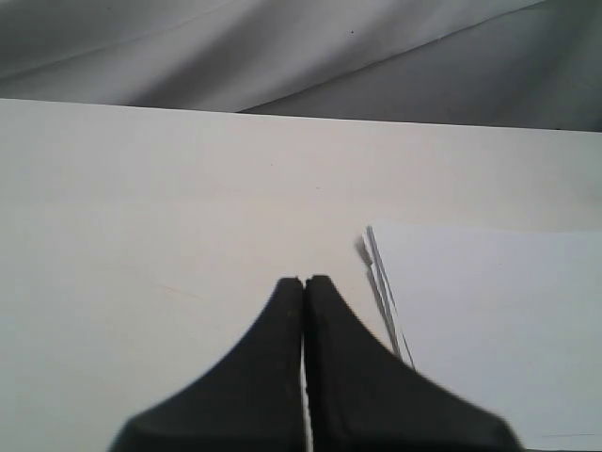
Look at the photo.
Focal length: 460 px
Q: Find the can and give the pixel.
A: I don't see a can.
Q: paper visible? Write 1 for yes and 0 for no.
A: 1
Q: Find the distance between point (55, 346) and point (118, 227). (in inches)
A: The actual distance between point (55, 346) and point (118, 227) is close to 5.3 inches.
